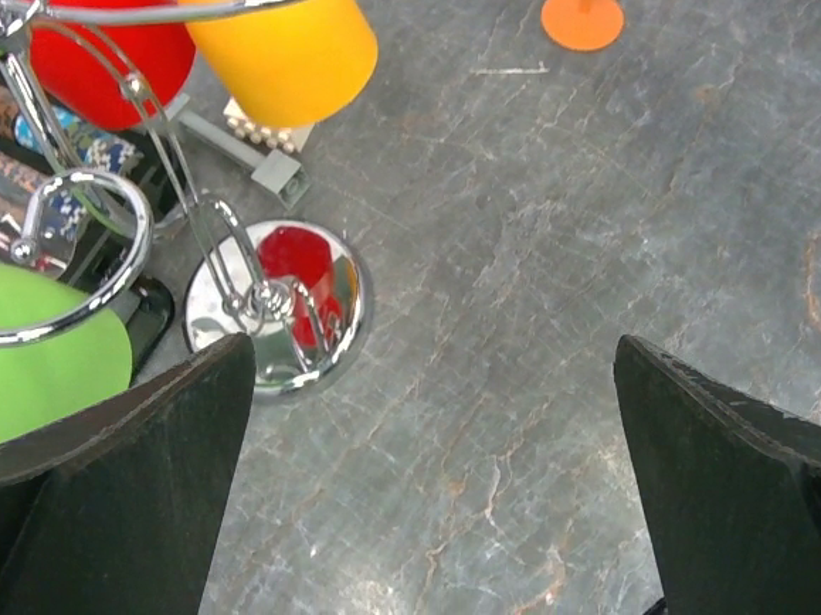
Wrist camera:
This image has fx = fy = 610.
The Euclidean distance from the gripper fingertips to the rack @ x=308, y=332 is 32.0cm.
